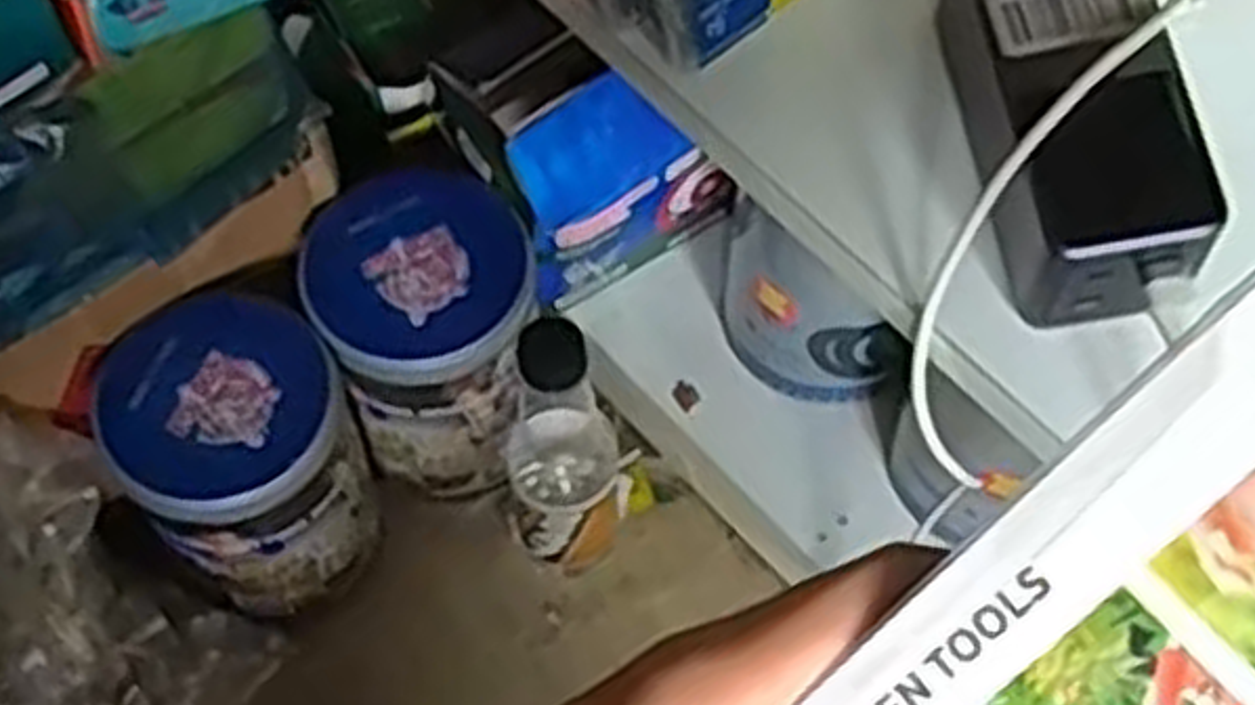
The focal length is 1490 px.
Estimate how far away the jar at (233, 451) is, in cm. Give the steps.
Endpoints: (162, 309), (322, 601)
Physical size ≈ 17.1 cm
Size in pixels = sqrt((322 - 162)^2 + (601 - 309)^2) = 333 px
Depth = focal length * physical size / size in pixels = 1490 * 17.1 / 333 = 76.5 cm
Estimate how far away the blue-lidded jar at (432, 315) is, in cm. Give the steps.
Endpoints: (421, 168), (423, 493)
Physical size ≈ 17.3 cm
Size in pixels = sqrt((423 - 421)^2 + (493 - 168)^2) = 325 px
Depth = focal length * physical size / size in pixels = 1490 * 17.3 / 325 = 79.3 cm
